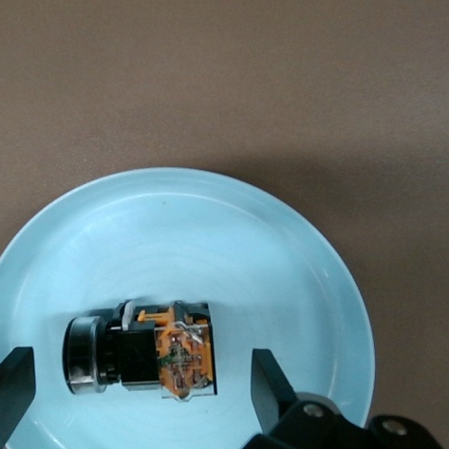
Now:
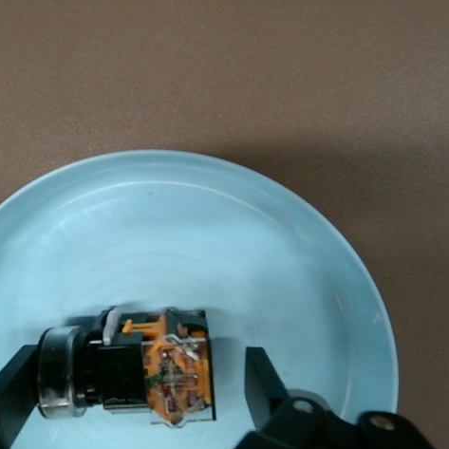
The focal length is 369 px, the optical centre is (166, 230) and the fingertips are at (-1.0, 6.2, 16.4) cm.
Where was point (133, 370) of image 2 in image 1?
[147, 352]
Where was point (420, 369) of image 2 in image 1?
[396, 357]
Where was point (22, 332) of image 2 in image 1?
[52, 321]
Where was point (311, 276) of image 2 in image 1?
[302, 275]
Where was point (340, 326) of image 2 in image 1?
[326, 318]
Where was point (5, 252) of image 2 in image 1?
[38, 253]
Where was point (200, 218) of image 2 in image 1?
[207, 225]
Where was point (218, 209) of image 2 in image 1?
[223, 217]
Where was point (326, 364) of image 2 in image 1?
[313, 349]
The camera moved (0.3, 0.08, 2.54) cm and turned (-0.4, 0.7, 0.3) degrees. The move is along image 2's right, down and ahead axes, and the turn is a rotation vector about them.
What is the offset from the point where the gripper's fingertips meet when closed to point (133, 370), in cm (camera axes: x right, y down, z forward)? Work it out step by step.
In image 1: (147, 352)
Lens distortion: small
With the camera's turn undone = (147, 352) rotated by (0.4, -0.7, -0.3) degrees = (143, 349)
Parallax in y = 349 − 370 = -21 px
Pixels from centre = 349 − 230 = 119 px
Depth = (focal length × move down − pixels from centre × move ahead) ÷ parallax = (369 × 0.08 − 119 × 2.54) ÷ (-21) = (29.52 − 302.26) ÷ (-21) = -272.74 ÷ (-21) = 13.0 cm
Right of the camera = (x − centre x) × depth ÷ focal length = (133 − 166) × 13.0 ÷ 369 = -1.2 cm
Down from the camera = (y − centre y) × depth ÷ focal length = (370 − 230) × 13.0 ÷ 369 = 4.9 cm
From the fingertips = (right, down, depth) − fingertips = (-1.2, 4.9, 13.0) − (-1.0, 6.2, 16.4) = (-0.2, -1.3, -3.4) cm
Would closing now pinch that exact spot? maybe
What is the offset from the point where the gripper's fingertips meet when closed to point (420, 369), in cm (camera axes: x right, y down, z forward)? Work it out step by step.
In image 1: (396, 357)
Lens distortion: small
With the camera's turn undone = (396, 357) rotated by (0.4, -0.7, -0.3) degrees = (390, 352)
Parallax in x = 390 − 420 = -30 px
Pixels from centre = 390 − 166 = 224 px
Depth = (focal length × move right − pixels from centre × move ahead) ÷ parallax = (369 × 0.3 − 224 × 2.54) ÷ (-30) = (110.7 − 568.96) ÷ (-30) = -458.26 ÷ (-30) = 15.3 cm
Right of the camera ≈ 10.6 cm
Down from the camera ≈ 5.9 cm
From the fingertips = (right, down, depth) − fingertips = (10.6, 5.9, 15.3) − (-1.0, 6.2, 16.4) = (11.6, -0.3, -1.1) cm
Would closing now pinch that exact spot? no
